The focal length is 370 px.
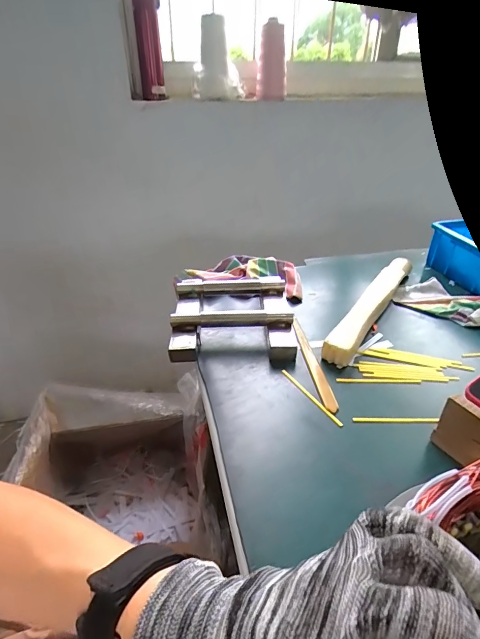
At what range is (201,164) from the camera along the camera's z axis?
123.6 cm

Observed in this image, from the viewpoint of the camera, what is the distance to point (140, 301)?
138.4cm

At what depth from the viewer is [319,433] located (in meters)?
0.420

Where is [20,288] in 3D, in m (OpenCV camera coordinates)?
(-0.729, -0.104, 1.243)

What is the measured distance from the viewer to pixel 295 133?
47.25 inches

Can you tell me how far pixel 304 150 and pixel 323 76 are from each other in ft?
0.710

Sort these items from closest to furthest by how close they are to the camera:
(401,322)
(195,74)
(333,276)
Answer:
(401,322) → (333,276) → (195,74)

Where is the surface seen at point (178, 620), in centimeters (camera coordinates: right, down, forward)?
(-2.8, 13.6, 16.8)

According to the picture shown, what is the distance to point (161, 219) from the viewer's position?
1.431m

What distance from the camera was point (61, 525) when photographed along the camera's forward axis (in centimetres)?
23.6

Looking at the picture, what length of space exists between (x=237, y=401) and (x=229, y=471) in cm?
9.6

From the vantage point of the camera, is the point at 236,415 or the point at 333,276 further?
the point at 333,276

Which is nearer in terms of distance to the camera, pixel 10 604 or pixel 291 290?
pixel 10 604

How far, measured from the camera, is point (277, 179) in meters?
1.397

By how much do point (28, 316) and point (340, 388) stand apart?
3.870 ft

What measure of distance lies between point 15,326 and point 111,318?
1.032ft

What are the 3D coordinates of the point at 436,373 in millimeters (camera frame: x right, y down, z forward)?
(264, 73, 504)

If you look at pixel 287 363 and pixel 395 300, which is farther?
pixel 395 300

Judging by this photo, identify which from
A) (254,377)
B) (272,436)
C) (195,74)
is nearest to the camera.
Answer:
(272,436)

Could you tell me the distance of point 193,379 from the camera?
905 mm

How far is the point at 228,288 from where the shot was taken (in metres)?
0.624

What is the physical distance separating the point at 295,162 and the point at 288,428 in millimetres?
1148

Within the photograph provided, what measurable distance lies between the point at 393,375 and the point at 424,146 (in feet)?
4.251
